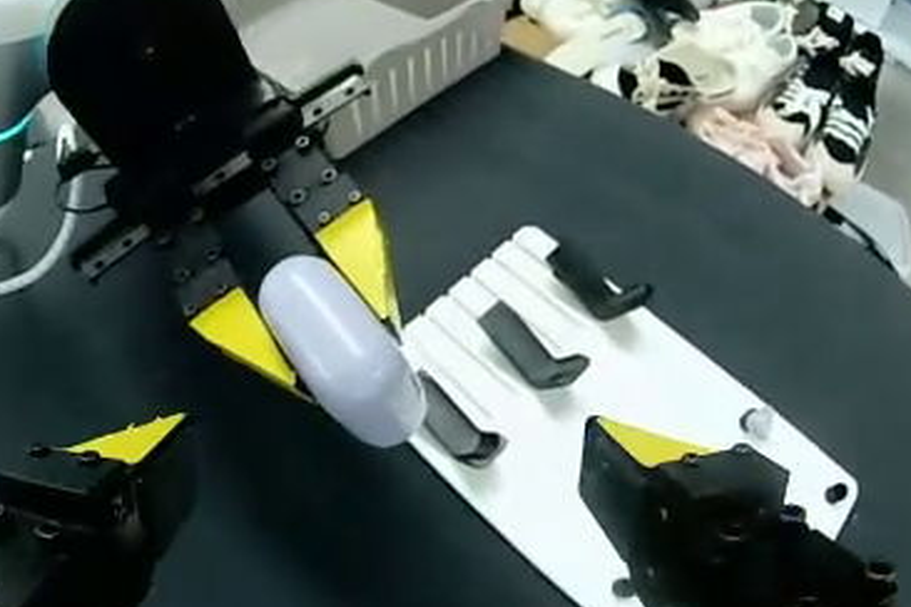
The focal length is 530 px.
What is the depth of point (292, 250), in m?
0.158
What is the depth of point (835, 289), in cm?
28.6
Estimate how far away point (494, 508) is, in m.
0.245
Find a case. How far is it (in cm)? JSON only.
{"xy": [337, 344], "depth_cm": 11.6}
